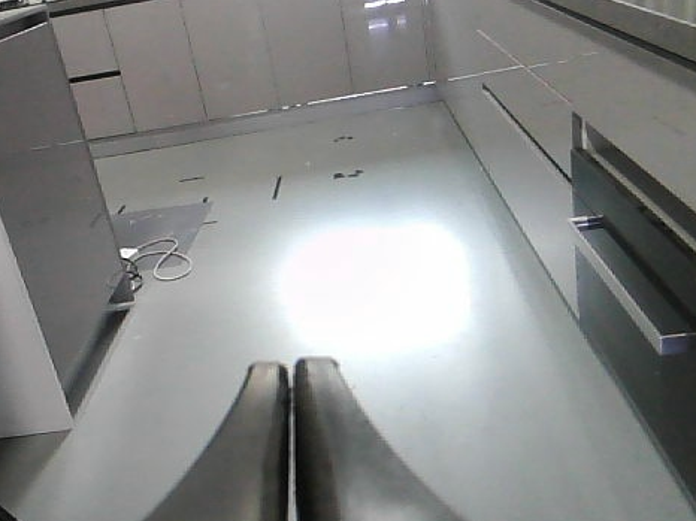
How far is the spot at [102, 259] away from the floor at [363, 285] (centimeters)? Around 74 cm, point to point.
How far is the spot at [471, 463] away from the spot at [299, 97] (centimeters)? Around 271 cm, point to point.
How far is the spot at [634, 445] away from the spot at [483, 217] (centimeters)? Around 112 cm, point to point.
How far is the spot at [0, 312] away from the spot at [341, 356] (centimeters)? Around 78 cm, point to point.
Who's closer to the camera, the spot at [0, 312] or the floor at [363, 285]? Closer: the spot at [0, 312]
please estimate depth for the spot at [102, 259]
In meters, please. About 2.04 m from the camera.
